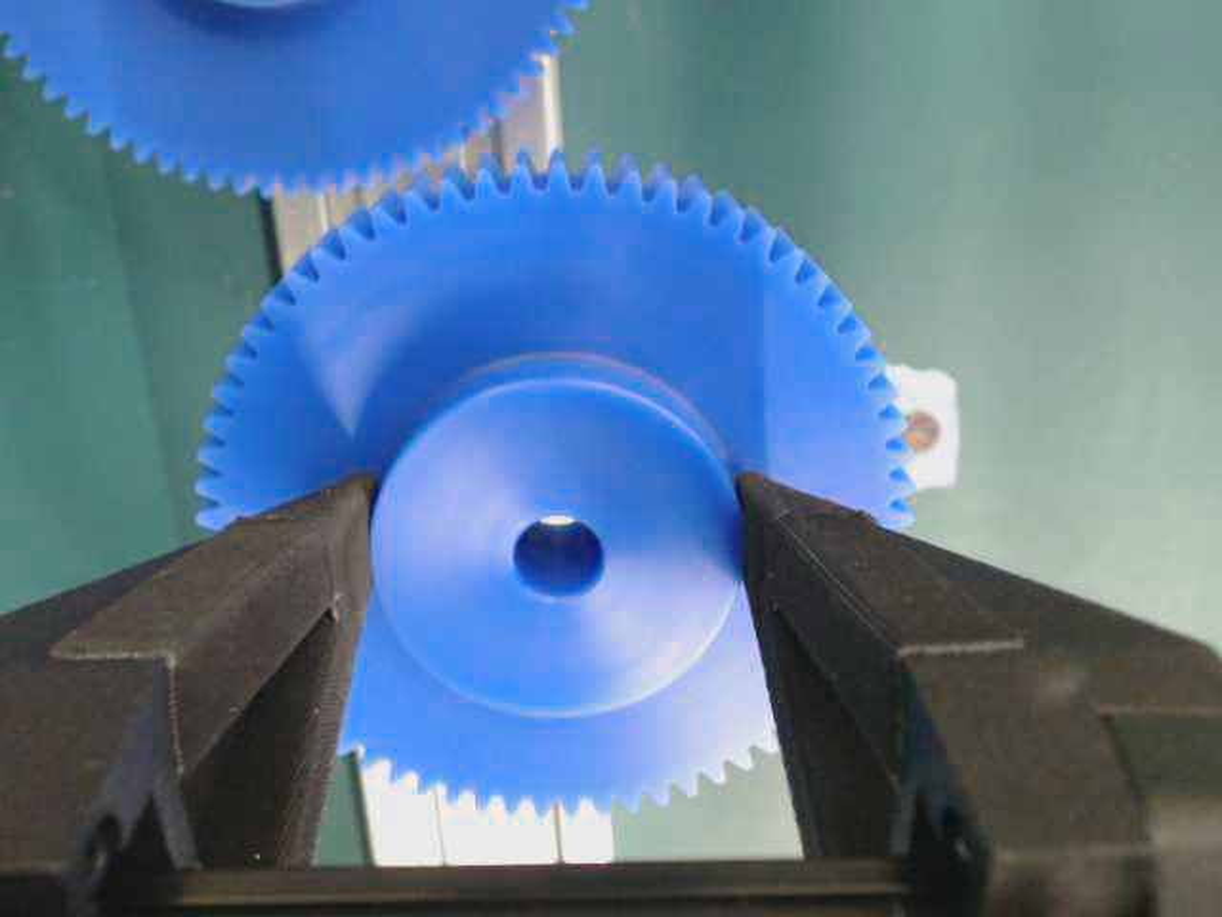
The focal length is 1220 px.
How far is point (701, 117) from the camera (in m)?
0.27
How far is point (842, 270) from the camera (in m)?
0.29
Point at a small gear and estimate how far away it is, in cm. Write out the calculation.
Location: (558, 354)
Endpoints: (380, 758), (711, 195)
Size in the image = sqrt((711 - 380)**2 + (758 - 195)**2) = 653 px
True size ~ 9.4 cm
Depth = focal length * true size / size in the image = 1220 * 9.4 / 653 = 17.6 cm
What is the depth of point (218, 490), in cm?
17.1
